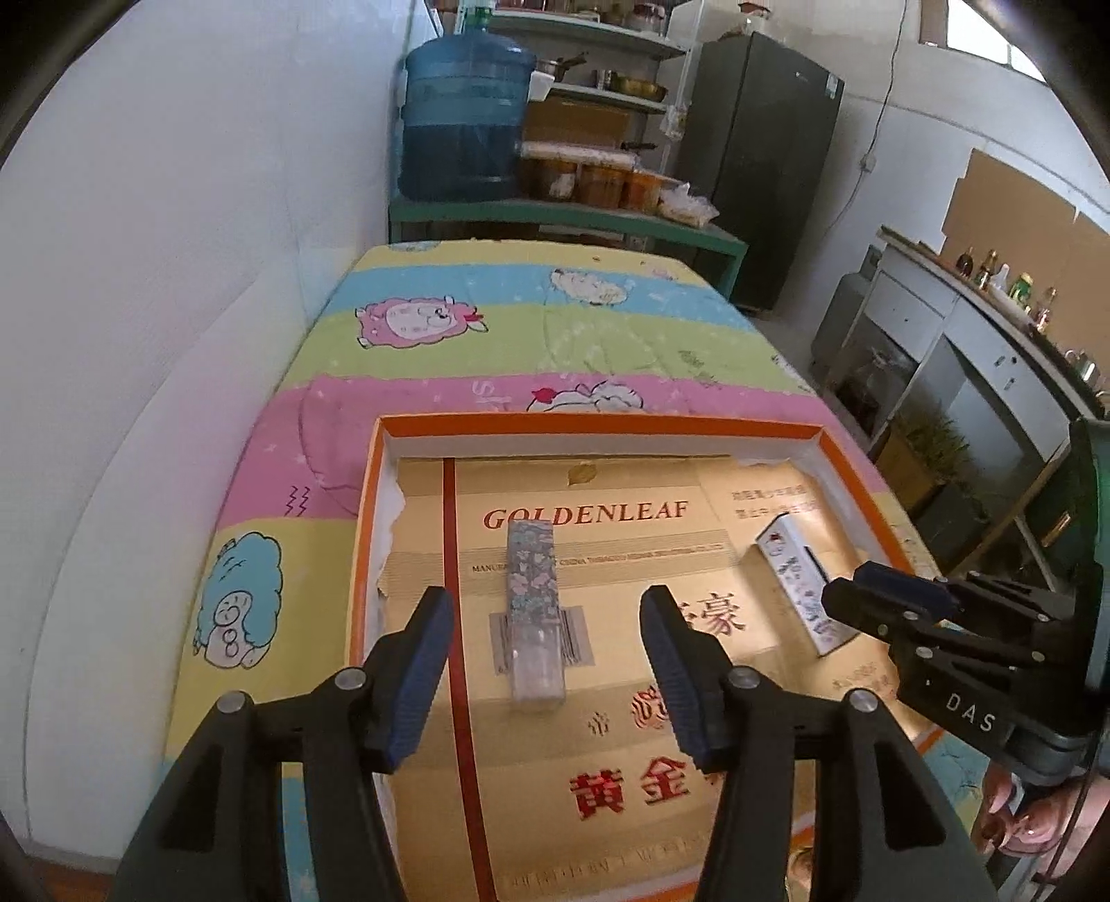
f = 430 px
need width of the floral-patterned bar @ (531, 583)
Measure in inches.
0.8 in, roughly.
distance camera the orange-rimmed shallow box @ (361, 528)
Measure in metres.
Around 0.162 m.
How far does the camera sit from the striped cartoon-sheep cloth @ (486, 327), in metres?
Approximately 0.353 m.
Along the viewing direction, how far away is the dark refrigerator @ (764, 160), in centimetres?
130.7 cm or so.
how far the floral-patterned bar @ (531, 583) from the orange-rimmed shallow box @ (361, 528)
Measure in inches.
It's about 2.9 in.
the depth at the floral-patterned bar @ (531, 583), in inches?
Maybe 6.5 in.
